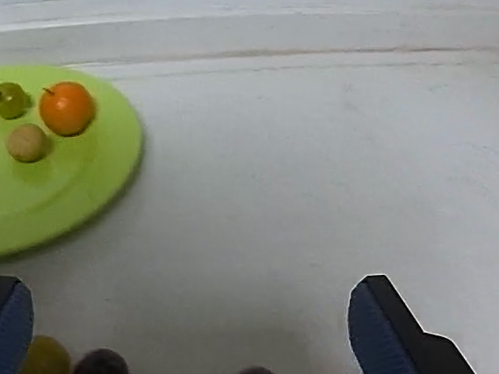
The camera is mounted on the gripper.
Hey, how wide's the orange located at x=68, y=107? -> Just about 4.1 cm.
Distance of the green fruit located at x=9, y=99 relative to the orange located at x=68, y=107? -> Straight line: 5.8 cm.
